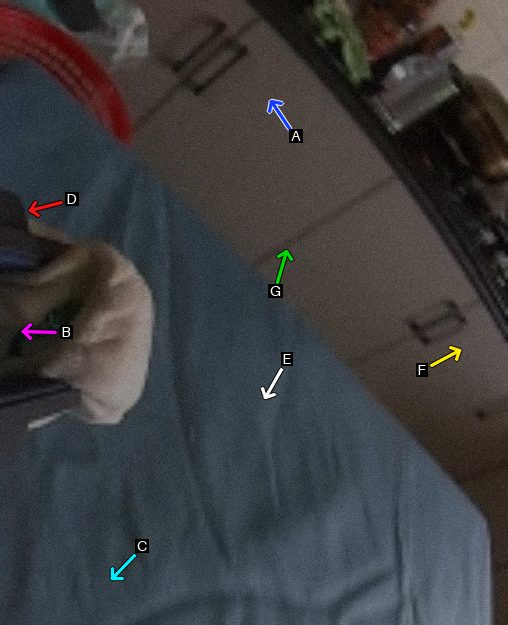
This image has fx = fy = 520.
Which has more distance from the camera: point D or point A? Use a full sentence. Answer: Of point A and point D, the more distant from the viewpoint is point A.
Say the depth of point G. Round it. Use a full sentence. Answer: Point G appears at a camera distance of 110 cm.
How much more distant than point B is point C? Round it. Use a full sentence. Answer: With point B set to zero depth, point C sits at 8 cm.
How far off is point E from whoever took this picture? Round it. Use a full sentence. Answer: Point E has a depth from the camera of 32 cm.
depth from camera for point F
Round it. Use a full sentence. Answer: Point F sits 124 cm from the camera.
